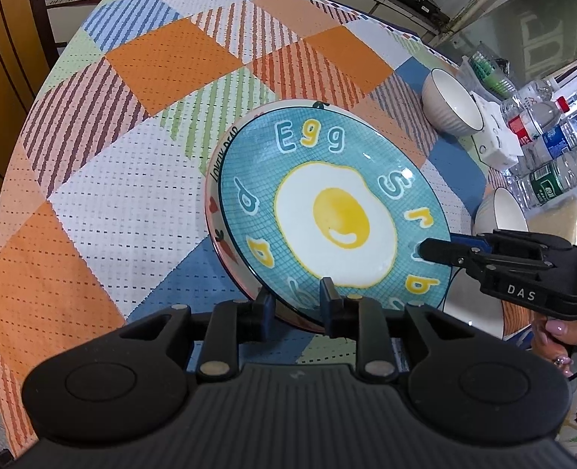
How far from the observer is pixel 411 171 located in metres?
0.239

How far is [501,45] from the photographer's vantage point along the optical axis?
1313mm

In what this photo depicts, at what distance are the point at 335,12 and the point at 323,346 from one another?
1.734 feet

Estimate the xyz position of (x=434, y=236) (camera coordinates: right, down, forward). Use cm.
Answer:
(13.1, 0.2, 22.8)

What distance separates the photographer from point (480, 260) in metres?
0.169

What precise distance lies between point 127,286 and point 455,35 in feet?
4.642

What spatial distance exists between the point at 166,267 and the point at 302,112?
16.2cm

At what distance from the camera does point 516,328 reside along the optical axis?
0.325 m

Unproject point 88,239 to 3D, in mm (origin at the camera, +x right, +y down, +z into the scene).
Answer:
(-154, 6, 176)

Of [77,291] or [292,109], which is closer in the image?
[77,291]

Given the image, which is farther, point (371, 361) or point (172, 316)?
point (172, 316)

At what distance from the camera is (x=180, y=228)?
207mm

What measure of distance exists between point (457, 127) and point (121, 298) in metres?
0.441

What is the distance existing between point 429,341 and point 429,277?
0.165 meters

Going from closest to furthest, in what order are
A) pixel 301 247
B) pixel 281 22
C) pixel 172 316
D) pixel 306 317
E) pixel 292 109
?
pixel 172 316, pixel 306 317, pixel 301 247, pixel 292 109, pixel 281 22

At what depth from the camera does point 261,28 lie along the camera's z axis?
30.6cm

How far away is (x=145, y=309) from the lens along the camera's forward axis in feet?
0.592

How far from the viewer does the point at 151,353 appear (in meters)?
0.063

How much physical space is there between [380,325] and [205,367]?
0.052 metres

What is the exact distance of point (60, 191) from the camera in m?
0.173

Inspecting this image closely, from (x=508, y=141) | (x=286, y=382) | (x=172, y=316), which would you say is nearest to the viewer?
(x=286, y=382)

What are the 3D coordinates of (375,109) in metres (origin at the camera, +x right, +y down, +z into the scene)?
(0.114, -0.163, 0.331)

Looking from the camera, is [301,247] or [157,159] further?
[157,159]
